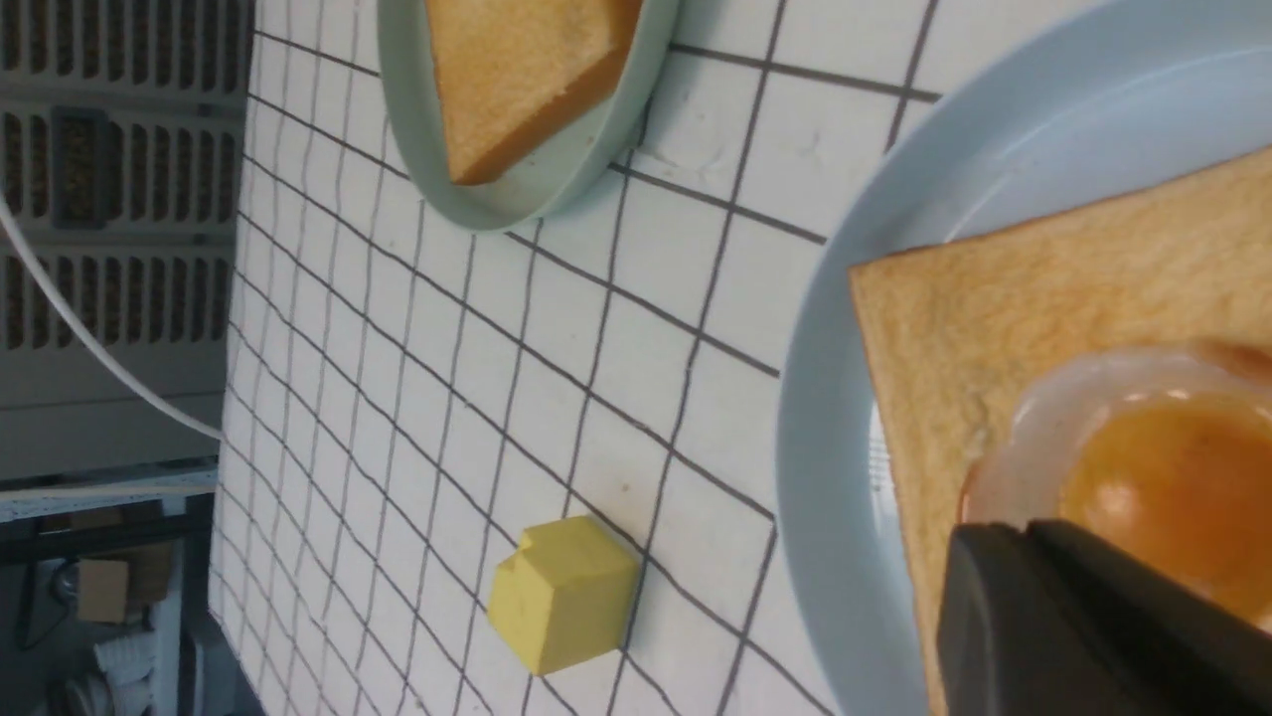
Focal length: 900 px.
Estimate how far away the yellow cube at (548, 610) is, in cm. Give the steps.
Real span ≈ 5.0 cm
Endpoints: (511, 648), (616, 543)
Apparent span = √((616 − 511)² + (648 − 543)²) = 148 px
Depth = focal length × real span ÷ apparent span = 900 × 5.0 ÷ 148 = 30.4 cm
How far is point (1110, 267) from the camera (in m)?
0.162
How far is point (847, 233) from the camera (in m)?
0.213
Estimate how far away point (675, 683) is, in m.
0.303
